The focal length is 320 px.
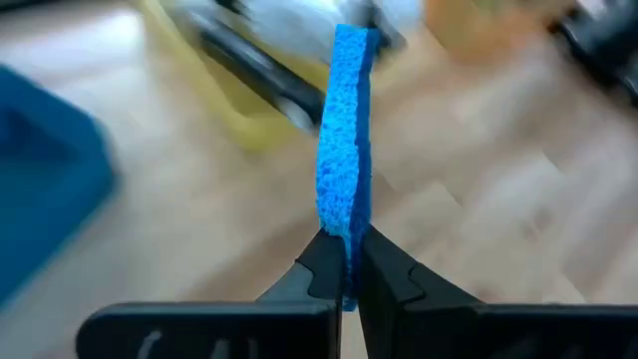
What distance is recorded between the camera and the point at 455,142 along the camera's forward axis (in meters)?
0.37

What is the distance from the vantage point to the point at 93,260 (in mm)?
239

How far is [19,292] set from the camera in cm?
22.1

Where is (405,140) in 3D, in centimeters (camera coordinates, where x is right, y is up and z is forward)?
(9.2, 4.6, 35.3)

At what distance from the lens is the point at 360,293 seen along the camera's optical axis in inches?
3.48

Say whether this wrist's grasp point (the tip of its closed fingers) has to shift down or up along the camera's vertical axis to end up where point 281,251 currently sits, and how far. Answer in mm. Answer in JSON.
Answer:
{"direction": "down", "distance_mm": 40}

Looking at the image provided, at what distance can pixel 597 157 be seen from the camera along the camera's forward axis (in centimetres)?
41.0

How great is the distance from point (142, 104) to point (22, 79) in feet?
0.29

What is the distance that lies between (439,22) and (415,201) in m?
0.24

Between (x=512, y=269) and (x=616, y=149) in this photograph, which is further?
(x=616, y=149)

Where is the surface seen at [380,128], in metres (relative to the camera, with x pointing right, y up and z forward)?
(0.064, 0.059, 0.352)

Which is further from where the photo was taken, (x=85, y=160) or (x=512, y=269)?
(x=512, y=269)

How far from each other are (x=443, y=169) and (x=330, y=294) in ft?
1.04

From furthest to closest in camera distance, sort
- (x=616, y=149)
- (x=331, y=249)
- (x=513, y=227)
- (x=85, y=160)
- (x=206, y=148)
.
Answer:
(x=616, y=149)
(x=513, y=227)
(x=206, y=148)
(x=85, y=160)
(x=331, y=249)

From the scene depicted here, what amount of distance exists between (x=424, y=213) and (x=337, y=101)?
24.1cm

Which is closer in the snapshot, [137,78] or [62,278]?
[62,278]

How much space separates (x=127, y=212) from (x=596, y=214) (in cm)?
48.7

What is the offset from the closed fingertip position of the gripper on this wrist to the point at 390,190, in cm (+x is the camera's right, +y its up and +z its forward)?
(5.9, 1.0, 21.2)

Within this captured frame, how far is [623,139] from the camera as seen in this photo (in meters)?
0.44

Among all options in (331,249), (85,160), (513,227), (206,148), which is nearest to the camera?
(331,249)

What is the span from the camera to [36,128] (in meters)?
0.27

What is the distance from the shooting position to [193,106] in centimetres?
31.2

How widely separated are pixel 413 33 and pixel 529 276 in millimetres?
325

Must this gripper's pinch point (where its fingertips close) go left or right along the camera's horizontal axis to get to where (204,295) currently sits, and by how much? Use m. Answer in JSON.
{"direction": "left", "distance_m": 0.099}

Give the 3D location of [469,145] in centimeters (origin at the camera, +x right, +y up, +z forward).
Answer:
(17.0, 4.2, 37.0)

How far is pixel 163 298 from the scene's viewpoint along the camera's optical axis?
0.24m

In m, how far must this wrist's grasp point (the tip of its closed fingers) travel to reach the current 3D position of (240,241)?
0.18
